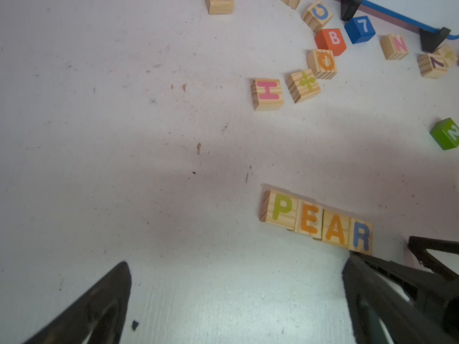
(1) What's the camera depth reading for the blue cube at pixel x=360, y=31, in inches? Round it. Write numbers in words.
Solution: eleven inches
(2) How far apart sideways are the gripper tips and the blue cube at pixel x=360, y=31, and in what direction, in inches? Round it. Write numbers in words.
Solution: right seven inches
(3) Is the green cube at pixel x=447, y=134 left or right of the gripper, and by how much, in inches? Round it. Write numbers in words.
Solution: right twelve inches
